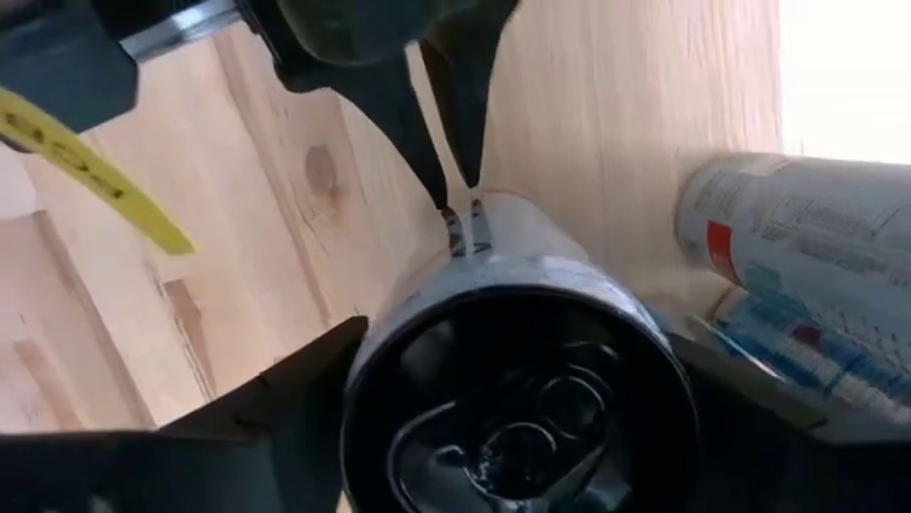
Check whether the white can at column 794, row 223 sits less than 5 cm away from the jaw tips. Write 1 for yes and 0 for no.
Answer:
0
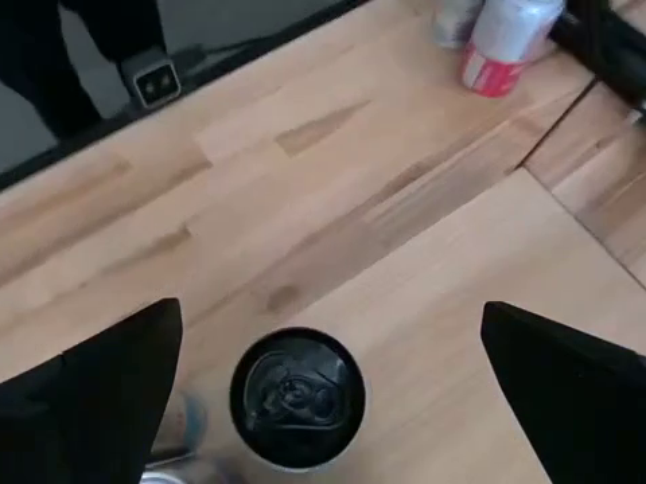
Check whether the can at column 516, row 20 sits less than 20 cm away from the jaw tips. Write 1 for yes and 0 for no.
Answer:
0
